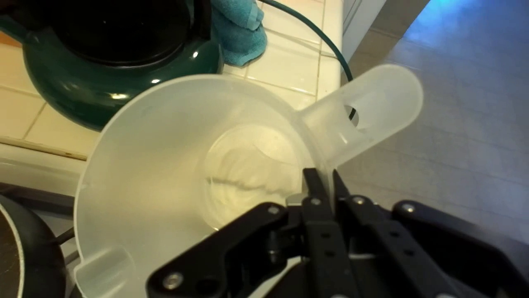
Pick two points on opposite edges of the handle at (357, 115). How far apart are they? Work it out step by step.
Actual span ≈ 5.8 cm
Edge pixels: (315, 140), (418, 80)
Span in the image = √((418 − 315)² + (140 − 80)²) = 119 px
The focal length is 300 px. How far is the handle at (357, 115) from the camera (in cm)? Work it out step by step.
Depth = focal length × actual span ÷ span in the image = 300 × 5.8 ÷ 119 = 14.6 cm
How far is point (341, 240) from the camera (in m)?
0.095
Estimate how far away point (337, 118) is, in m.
0.161
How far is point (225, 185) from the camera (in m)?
0.210
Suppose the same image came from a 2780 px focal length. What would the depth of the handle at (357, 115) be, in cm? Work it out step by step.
Depth = focal length × actual span ÷ span in the image = 2780 × 5.8 ÷ 119 = 135.5 cm
